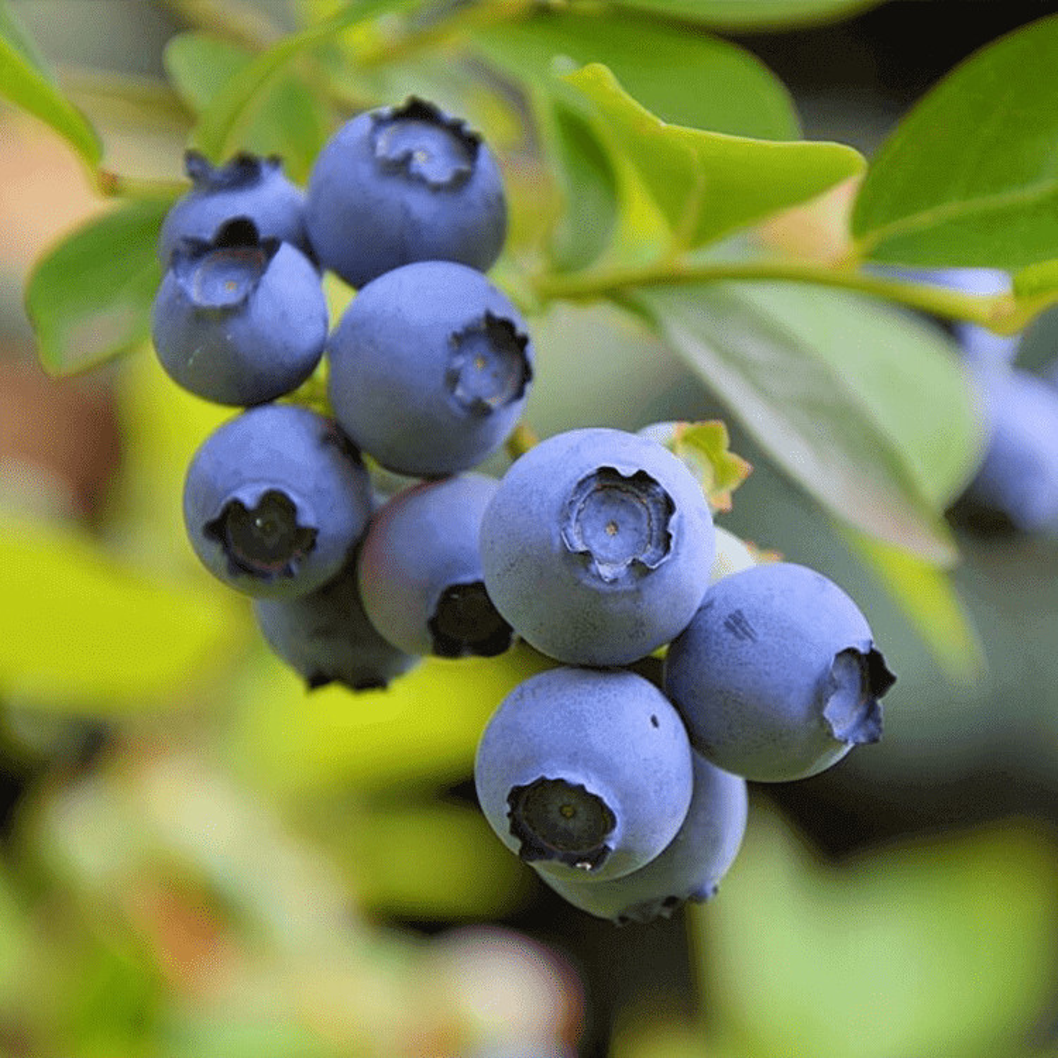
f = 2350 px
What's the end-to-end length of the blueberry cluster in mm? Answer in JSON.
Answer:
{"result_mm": 58}
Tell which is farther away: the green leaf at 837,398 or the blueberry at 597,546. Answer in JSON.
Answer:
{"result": "green leaf"}
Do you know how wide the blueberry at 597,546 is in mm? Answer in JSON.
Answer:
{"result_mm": 14}
